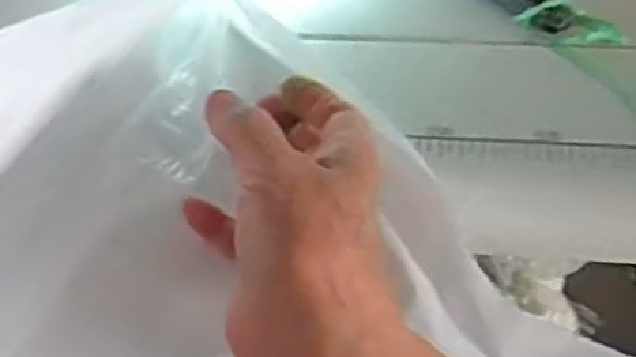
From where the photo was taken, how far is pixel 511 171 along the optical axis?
0.412 meters

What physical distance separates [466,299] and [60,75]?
0.194m

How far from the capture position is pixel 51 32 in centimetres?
33.4

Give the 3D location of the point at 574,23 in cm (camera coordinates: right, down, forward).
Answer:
(12.8, -7.7, 46.0)

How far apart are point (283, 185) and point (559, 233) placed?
171mm

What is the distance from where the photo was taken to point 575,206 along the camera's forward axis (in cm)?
40.7

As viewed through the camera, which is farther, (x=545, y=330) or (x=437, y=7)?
(x=437, y=7)

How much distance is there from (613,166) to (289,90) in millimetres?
155

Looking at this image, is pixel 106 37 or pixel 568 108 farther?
pixel 568 108

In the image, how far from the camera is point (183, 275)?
350 mm

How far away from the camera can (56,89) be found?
340 mm

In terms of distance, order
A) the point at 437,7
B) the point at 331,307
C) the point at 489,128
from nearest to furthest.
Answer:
the point at 331,307 → the point at 489,128 → the point at 437,7

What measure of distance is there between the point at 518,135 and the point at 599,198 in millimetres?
47

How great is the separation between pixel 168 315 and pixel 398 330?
11.4 centimetres

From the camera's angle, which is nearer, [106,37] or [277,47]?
[106,37]

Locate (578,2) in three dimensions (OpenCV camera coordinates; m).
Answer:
(0.132, -0.090, 0.469)

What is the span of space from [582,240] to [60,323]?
0.234 m

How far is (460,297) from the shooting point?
38.1cm

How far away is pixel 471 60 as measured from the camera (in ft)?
1.479

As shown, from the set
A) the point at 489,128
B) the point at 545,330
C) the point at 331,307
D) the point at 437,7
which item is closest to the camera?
the point at 331,307

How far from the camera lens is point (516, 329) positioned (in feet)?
1.211

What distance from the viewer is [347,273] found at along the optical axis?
271 millimetres

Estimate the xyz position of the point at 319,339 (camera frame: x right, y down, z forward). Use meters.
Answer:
(0.000, 0.050, 0.268)
